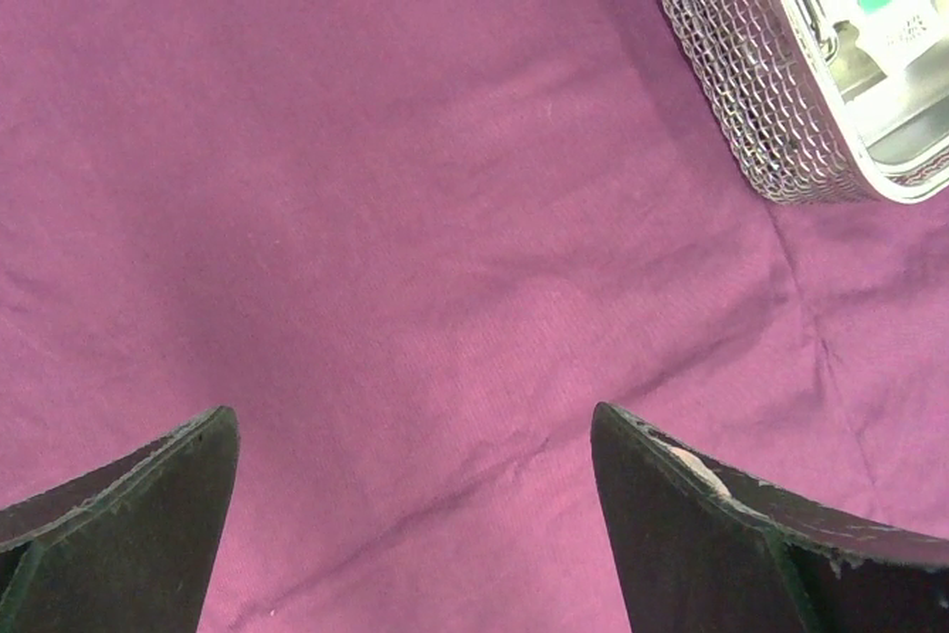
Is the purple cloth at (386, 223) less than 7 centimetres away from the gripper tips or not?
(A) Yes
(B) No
(B) No
